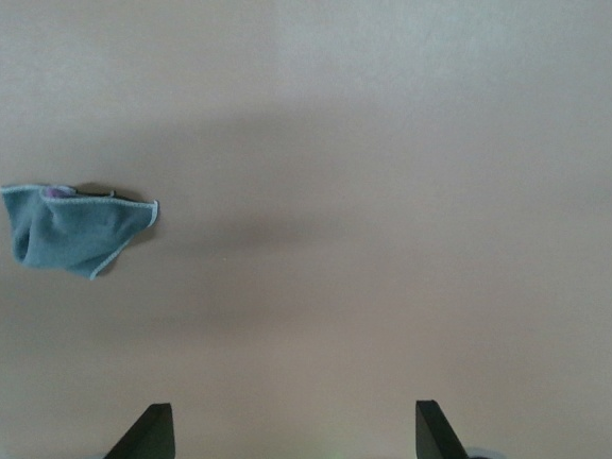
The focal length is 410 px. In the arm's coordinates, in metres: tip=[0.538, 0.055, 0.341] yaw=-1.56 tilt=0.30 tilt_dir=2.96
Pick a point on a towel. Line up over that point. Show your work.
Towel: at (64, 228)
Spot straight below the gripper: (328, 190)
Offset right in the picture ≈ -0.292 m
Offset up in the picture ≈ -0.030 m
Picture right, in the arm's axes = (cos(yaw), sin(yaw)) = (cos(-1.56), sin(-1.56)) = (0.011, -1.000)
Picture up, in the arm's axes = (-sin(yaw), cos(yaw)) = (1.000, 0.011)
Move = offset right × picture right + offset up × picture up = -0.292 × (0.011, -1.000) + (-0.030) × (1.000, 0.011) = (-0.033, 0.292) m
Target = tip + move = (0.538, 0.055) + (-0.033, 0.292) = (0.505, 0.347) m
Distance to move = √((-0.033)² + 0.292²) = 0.294 m
Already lined up (within 0.02 m)? 0.294 ≥ 0.02, so no
